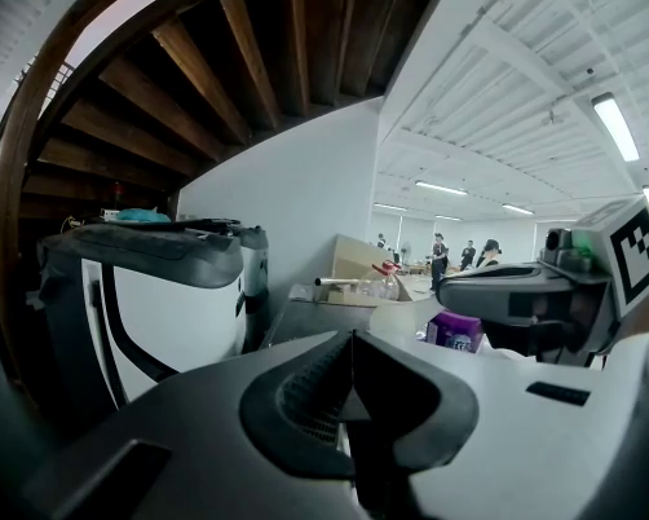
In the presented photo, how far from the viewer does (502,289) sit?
107 mm

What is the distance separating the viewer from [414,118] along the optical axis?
1748 millimetres

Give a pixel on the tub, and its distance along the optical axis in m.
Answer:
(455,331), 0.360 m

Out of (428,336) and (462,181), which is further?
(462,181)

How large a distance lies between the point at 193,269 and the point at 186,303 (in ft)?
0.26

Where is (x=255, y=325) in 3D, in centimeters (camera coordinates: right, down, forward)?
(-43.2, 40.9, 119.4)

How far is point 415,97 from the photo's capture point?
3.892 feet

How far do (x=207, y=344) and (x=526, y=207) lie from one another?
6.04 meters

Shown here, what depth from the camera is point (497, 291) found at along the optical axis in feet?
0.36

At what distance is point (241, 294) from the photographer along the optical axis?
0.69 m

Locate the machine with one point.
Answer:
[146, 285]

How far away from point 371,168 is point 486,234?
15.981 feet

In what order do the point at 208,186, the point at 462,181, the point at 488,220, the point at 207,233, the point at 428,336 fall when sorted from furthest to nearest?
the point at 488,220
the point at 462,181
the point at 208,186
the point at 207,233
the point at 428,336

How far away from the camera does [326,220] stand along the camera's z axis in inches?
65.13

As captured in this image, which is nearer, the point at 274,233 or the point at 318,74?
the point at 318,74

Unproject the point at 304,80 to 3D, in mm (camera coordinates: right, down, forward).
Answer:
(-167, -1160, 981)

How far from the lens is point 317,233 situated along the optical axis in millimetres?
1665

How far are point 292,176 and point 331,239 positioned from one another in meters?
0.63

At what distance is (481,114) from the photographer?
51.60 inches
